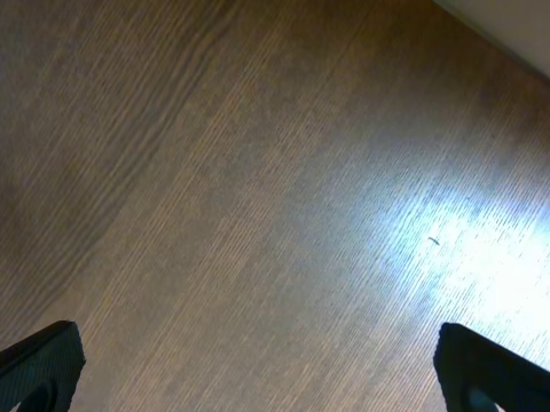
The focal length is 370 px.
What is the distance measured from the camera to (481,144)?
301 millimetres

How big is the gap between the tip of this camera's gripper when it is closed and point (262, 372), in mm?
215

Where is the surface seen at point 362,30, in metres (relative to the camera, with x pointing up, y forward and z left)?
(0.133, 0.283, -0.066)

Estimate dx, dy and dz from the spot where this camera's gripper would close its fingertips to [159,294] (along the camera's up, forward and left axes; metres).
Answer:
(-0.032, 0.179, 0.081)

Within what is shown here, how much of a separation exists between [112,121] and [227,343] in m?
0.187

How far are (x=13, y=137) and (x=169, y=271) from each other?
0.148m

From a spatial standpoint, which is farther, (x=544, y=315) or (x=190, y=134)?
(x=544, y=315)

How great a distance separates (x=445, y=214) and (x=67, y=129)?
294mm

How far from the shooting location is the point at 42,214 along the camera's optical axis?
0.260m

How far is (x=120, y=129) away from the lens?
264 millimetres

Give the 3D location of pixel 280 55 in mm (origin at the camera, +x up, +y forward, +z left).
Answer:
(112, 276, -3)

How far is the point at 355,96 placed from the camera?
0.936 feet

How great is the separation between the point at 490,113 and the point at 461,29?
0.070m

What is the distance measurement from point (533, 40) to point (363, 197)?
150 mm

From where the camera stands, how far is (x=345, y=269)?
0.958ft

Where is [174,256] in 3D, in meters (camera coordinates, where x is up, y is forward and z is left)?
(-0.038, 0.274, 0.075)

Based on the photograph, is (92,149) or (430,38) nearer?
(92,149)

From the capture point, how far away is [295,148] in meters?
0.281

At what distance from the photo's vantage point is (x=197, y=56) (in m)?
0.268

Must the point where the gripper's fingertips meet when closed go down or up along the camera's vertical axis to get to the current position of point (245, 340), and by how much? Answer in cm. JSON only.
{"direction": "down", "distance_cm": 6.9}

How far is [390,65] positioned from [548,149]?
14.7cm

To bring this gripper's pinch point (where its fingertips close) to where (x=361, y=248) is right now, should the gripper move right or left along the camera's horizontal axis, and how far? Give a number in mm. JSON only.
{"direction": "right", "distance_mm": 72}

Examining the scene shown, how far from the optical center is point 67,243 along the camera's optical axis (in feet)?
0.863

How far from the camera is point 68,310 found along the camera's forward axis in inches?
10.47

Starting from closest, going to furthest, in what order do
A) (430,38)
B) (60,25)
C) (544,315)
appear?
(60,25), (430,38), (544,315)

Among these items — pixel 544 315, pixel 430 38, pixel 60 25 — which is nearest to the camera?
pixel 60 25

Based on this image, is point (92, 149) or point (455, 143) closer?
point (92, 149)
